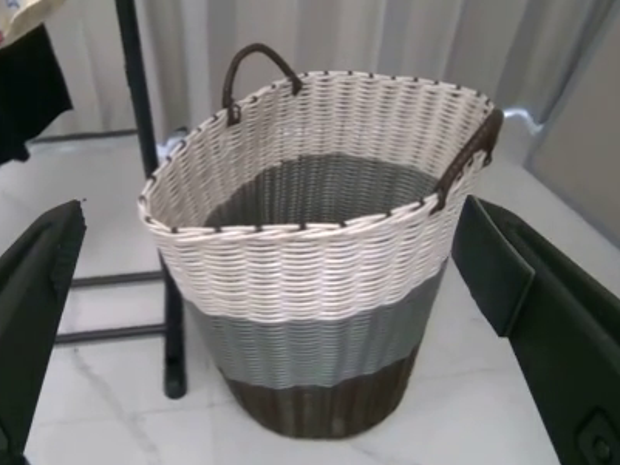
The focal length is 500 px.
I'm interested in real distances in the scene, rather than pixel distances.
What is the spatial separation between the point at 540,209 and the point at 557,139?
204mm

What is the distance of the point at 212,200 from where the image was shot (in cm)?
70.4

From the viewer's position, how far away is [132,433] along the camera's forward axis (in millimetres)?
770

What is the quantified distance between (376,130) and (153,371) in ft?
1.847

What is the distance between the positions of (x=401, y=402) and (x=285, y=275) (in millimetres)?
460

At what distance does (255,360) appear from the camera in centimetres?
64.0

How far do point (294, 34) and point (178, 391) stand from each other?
965 mm

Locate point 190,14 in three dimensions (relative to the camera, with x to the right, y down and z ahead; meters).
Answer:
(-0.290, -0.533, 1.178)

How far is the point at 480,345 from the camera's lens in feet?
3.202

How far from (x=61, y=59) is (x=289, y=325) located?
3.581 ft

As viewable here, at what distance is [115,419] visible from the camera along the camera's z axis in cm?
78.2

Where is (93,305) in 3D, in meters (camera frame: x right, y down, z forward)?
(-0.427, 0.144, 0.937)

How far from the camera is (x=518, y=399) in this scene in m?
0.899

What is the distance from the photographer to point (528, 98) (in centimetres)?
165.8

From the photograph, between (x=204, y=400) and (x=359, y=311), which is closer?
(x=359, y=311)

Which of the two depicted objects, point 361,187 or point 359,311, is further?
point 361,187

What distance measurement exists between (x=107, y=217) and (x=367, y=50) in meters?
0.834

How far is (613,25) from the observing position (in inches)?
48.31

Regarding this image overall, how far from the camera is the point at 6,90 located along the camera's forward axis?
2.252 feet

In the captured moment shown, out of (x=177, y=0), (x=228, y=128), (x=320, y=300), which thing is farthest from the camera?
(x=177, y=0)

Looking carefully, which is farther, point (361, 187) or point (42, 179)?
point (42, 179)

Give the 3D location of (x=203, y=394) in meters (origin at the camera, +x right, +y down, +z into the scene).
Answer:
(-0.183, 0.277, 0.838)

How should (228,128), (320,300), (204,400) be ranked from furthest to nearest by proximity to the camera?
(204,400) > (228,128) > (320,300)
